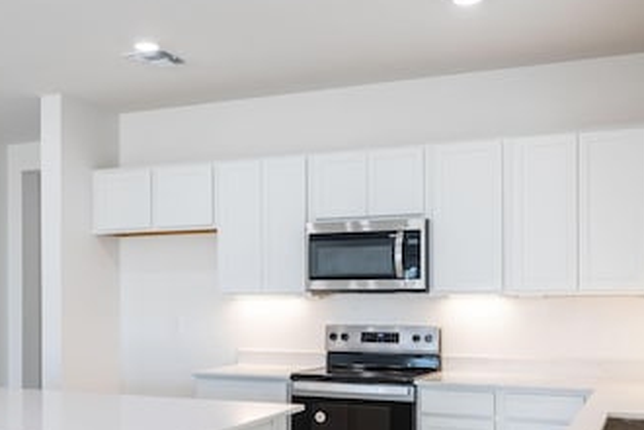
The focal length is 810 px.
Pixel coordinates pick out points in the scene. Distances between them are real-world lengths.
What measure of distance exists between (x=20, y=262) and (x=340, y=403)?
3610mm

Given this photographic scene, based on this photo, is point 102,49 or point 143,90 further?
point 143,90

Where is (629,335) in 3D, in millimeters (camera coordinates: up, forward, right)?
(-653, 4416, 1656)

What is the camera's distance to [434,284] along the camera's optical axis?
4529 millimetres

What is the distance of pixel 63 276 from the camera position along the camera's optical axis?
513 centimetres

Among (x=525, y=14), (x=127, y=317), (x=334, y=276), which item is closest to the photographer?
(x=525, y=14)

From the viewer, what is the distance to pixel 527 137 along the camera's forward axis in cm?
439

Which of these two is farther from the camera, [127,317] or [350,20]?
[127,317]

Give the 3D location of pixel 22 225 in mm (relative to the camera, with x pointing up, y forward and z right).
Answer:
(-91, 6752, -2524)

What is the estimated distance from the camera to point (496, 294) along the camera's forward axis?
4.46m

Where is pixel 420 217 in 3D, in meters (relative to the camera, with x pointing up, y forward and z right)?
(-0.02, 4.50, 0.54)

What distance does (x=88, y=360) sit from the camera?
530 cm

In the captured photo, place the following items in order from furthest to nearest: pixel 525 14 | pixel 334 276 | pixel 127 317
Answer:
pixel 127 317
pixel 334 276
pixel 525 14

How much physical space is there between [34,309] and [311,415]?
11.3 ft

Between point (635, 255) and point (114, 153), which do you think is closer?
point (635, 255)

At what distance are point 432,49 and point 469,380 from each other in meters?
1.75

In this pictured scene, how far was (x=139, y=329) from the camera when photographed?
5579 mm

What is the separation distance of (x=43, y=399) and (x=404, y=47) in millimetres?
2524

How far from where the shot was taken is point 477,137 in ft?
15.9

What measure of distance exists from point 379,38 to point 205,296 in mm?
2153

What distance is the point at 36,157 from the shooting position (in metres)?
6.77

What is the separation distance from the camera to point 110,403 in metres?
3.14

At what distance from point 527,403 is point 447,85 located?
6.39 feet
